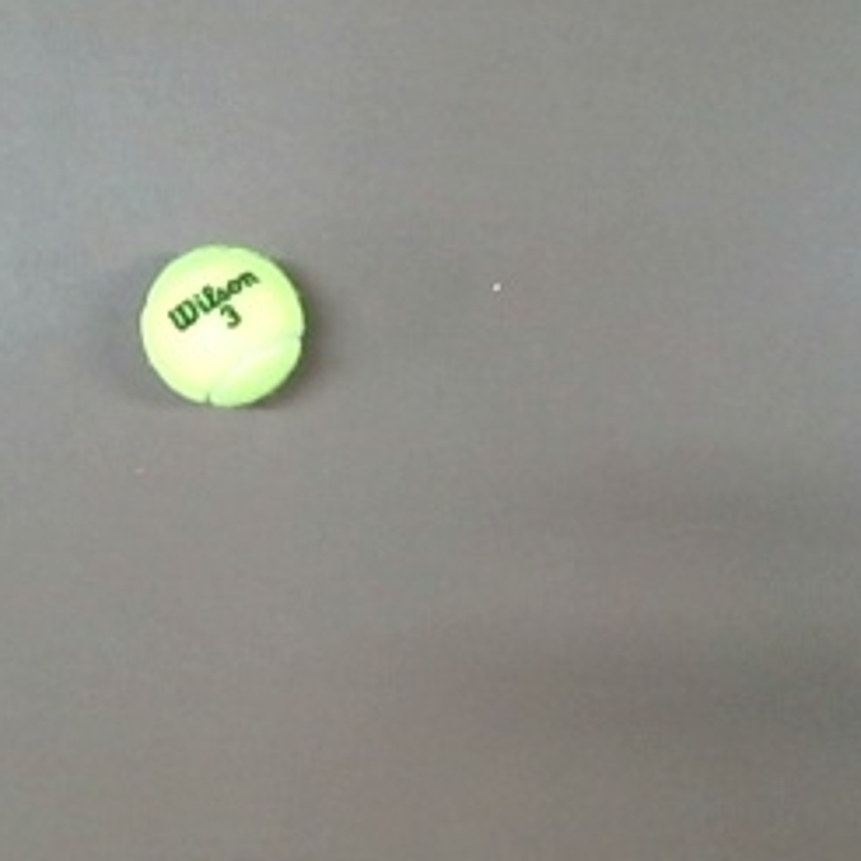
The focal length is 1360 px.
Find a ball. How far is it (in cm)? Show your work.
Location: (225, 320)
Opposite edges: (141, 327), (302, 327)
Span in the image = 302 − 141 = 161 px
Physical span ≈ 6.7 cm
Depth = focal length × physical span / span in the image = 1360 × 6.7 / 161 = 56.6 cm
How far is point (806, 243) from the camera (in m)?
0.618
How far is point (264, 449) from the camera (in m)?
0.624
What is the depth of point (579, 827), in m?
0.645
